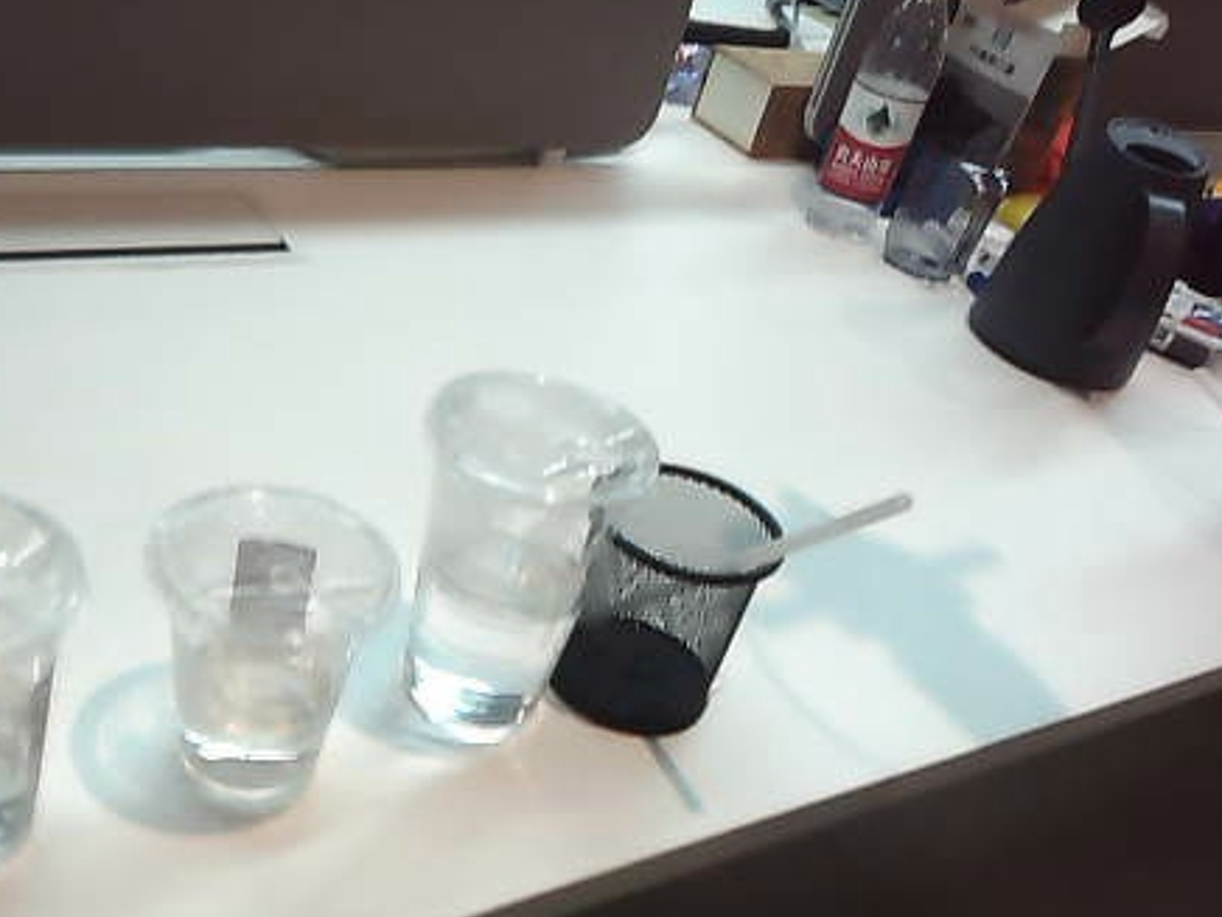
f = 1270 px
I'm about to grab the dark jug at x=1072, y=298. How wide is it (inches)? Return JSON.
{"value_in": 4.6}
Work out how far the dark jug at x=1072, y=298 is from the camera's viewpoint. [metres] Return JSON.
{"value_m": 0.971}
